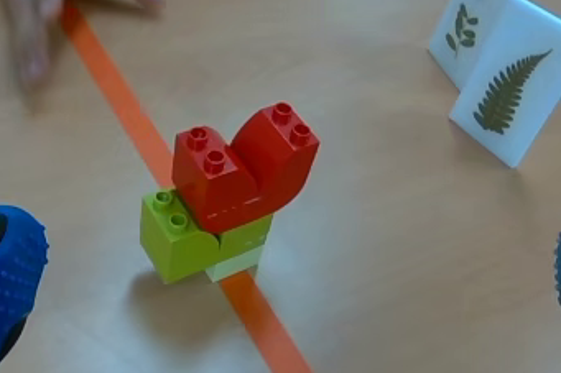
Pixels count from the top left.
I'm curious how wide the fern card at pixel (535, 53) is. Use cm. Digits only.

6.1

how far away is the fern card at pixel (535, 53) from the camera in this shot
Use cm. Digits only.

42.9

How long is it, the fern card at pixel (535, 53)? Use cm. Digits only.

10.3

